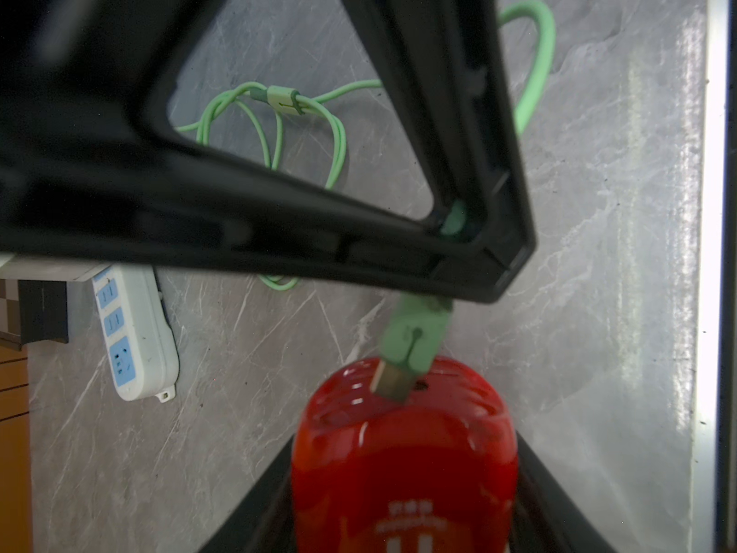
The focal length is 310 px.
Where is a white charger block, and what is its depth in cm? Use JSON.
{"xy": [143, 358], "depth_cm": 25.1}
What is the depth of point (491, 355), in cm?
16.1
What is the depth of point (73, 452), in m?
0.369
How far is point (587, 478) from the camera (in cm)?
14.4
